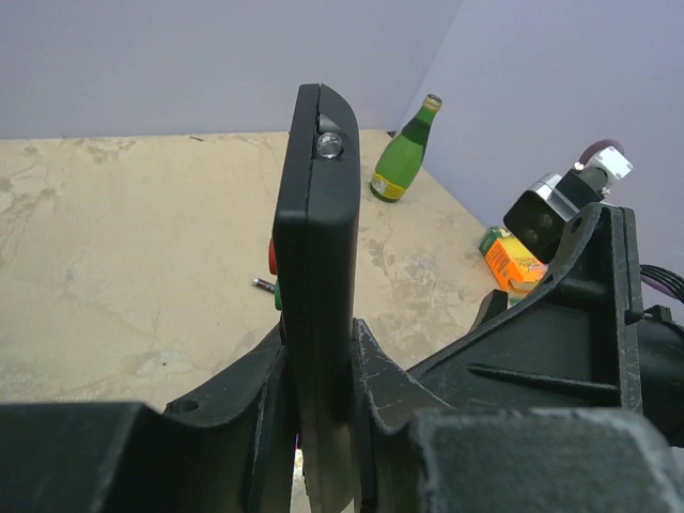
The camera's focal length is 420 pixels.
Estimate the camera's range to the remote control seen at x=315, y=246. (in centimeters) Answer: 6.7 cm
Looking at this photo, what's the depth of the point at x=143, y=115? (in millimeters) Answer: 590 mm
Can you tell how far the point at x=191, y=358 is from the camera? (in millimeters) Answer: 404 mm
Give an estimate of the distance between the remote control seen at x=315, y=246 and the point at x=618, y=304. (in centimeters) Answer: 13.2 cm
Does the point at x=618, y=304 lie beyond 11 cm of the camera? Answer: yes
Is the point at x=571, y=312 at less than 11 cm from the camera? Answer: no
